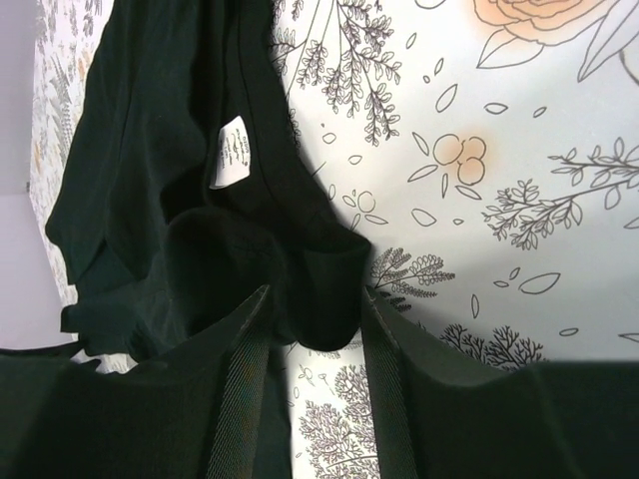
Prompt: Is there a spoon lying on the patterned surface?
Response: No, there is no spoon on the patterned surface.

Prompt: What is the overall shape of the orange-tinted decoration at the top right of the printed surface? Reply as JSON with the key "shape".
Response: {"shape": "flower"}

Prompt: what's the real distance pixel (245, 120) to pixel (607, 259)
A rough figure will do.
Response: Approx. 15 cm.

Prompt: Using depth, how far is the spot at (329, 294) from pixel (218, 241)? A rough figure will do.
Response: Approx. 5 cm.

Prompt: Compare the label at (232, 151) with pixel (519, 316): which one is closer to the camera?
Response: Pixel (519, 316).

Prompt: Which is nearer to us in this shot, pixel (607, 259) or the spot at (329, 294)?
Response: Pixel (607, 259).

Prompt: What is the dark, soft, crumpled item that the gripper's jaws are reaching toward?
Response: It is a piece of black fabric, possibly a garment.

